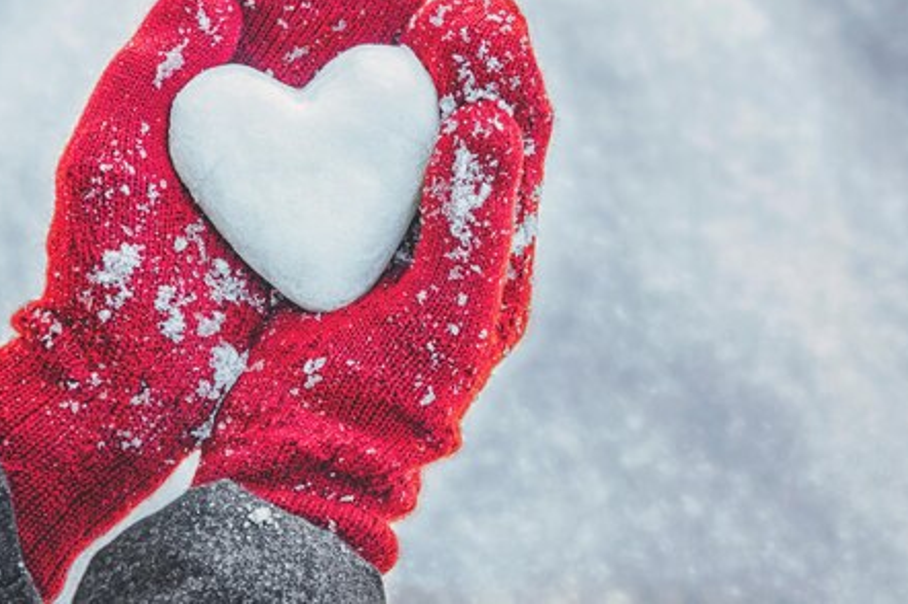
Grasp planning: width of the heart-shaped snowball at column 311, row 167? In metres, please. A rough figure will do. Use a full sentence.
The real-world width of the heart-shaped snowball at column 311, row 167 is close to 0.09 m.
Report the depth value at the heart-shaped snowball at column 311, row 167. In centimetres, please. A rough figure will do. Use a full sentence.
In camera coordinates, the heart-shaped snowball at column 311, row 167 has a depth of 69 cm.
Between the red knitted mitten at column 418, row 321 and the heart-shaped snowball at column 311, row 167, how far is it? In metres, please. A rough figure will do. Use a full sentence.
Measured point to point, the heart-shaped snowball at column 311, row 167 and the red knitted mitten at column 418, row 321 are 0.07 m apart.
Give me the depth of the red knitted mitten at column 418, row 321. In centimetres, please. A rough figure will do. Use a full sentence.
Measured from the camera, the red knitted mitten at column 418, row 321 is 67 cm away.
